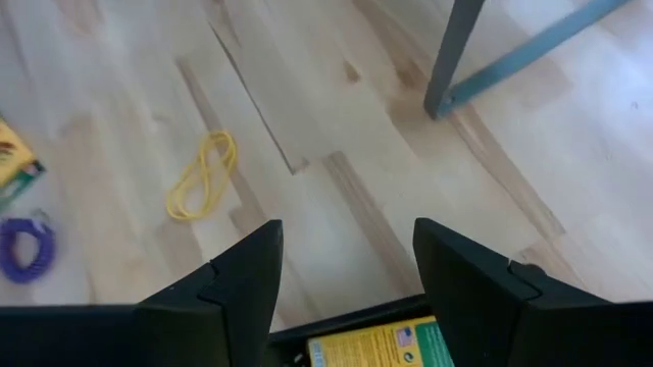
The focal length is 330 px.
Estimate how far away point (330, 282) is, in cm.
23.1
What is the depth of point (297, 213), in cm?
24.7
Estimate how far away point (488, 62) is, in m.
0.260
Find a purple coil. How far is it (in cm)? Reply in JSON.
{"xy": [21, 274], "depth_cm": 25.1}
